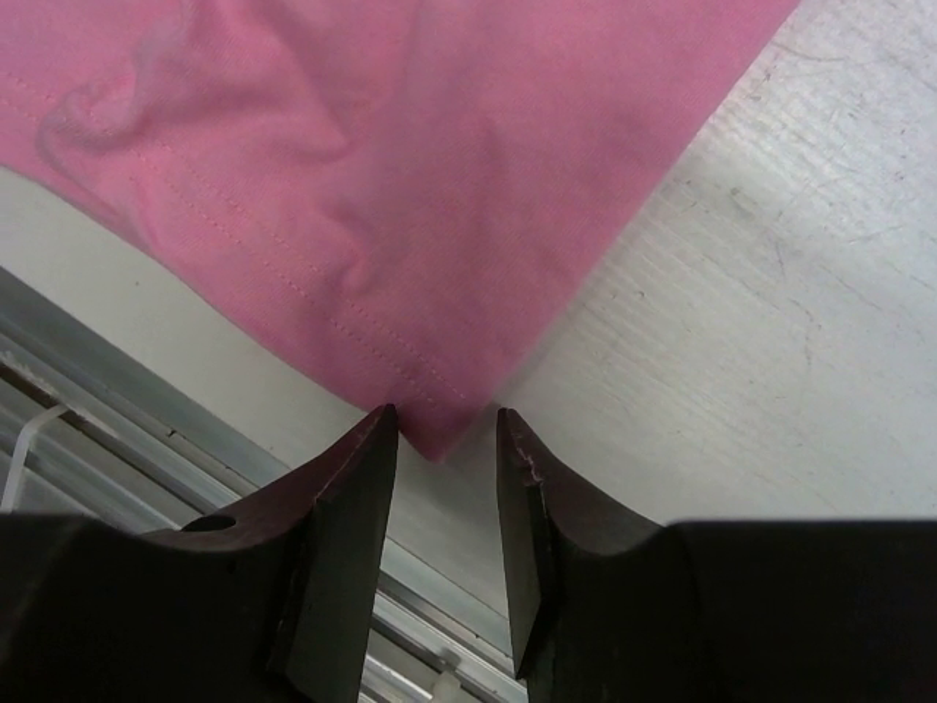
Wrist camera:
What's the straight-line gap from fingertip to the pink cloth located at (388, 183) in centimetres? 6 cm
